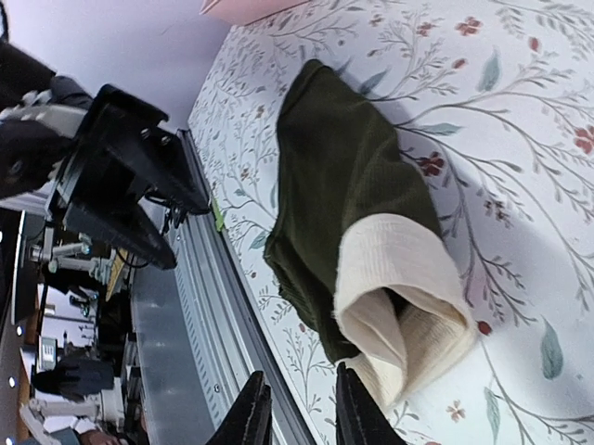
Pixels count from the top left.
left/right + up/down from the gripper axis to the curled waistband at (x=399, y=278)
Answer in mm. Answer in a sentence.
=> To line the gripper up with the curled waistband at (x=399, y=278) in its own frame, it should move 32 millimetres right and 27 millimetres up.
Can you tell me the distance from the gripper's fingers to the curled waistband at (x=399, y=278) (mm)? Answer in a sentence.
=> From the end effector fingertips to the curled waistband at (x=399, y=278) it is 47 millimetres.
